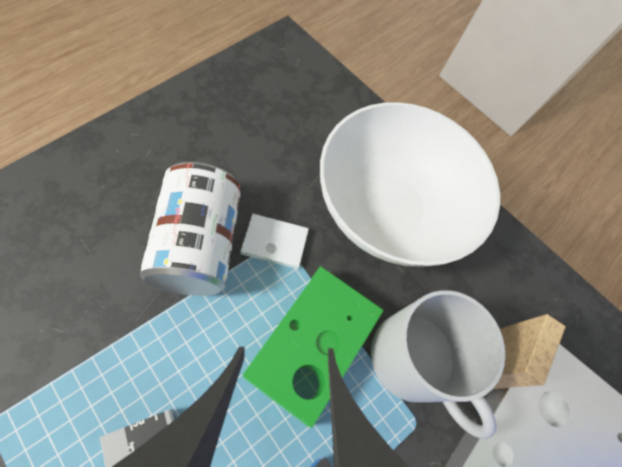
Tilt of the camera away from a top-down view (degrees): 25°
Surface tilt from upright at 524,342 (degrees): 0°
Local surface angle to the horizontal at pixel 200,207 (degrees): 14°
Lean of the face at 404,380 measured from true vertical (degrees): 0°
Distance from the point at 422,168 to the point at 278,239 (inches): 8 in
